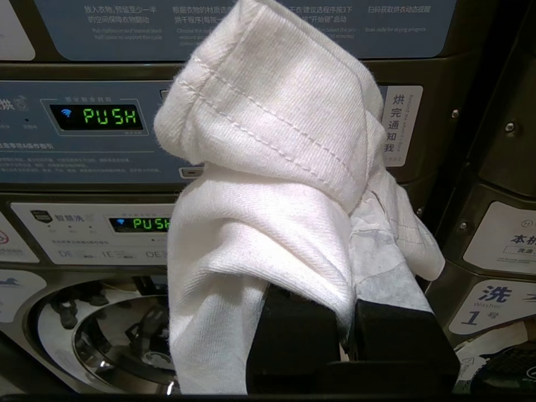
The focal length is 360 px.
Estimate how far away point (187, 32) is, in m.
0.249
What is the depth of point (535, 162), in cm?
33.6
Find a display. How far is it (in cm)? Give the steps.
Pixel: (76, 116)
Edge pixels: (54, 117), (139, 117)
Apparent size = 139 - 54 = 85 px
Real size: about 6.9 cm
Distance from the camera = focal length * real size / apparent size = 360 * 6.9 / 85 = 29.2 cm
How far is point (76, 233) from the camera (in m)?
0.399
